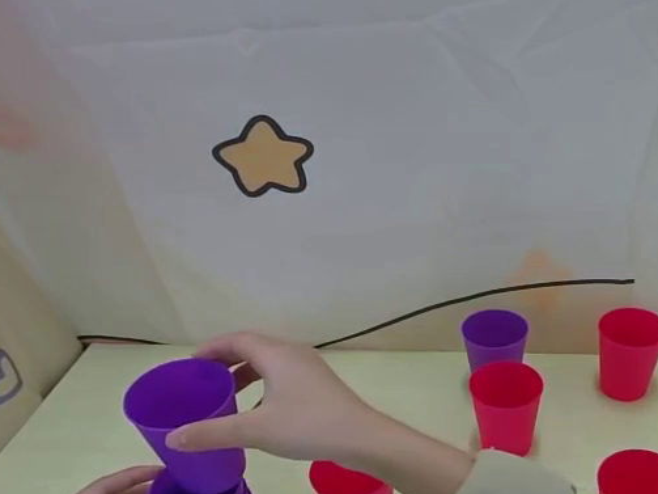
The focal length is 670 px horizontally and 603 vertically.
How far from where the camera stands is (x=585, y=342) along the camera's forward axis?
2.084ft

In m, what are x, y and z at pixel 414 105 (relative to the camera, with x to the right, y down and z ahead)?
(0.075, -0.134, 0.585)

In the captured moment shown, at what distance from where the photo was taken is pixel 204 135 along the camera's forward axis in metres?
0.621

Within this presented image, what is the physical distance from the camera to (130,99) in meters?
0.630

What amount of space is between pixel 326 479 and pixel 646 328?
30.8 centimetres

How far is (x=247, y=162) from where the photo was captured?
0.624 m

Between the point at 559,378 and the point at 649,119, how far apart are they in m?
0.281

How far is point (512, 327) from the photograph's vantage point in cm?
59.0

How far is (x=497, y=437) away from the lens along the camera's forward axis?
0.540 m

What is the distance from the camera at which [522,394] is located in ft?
1.721

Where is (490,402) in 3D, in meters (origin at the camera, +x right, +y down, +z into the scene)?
(0.132, 0.141, 0.530)

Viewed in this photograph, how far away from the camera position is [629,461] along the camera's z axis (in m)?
0.432

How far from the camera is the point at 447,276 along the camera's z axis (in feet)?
2.140

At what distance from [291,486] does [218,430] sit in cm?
24.6

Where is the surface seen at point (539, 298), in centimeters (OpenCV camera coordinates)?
(20.9, 5.5, 64.1)
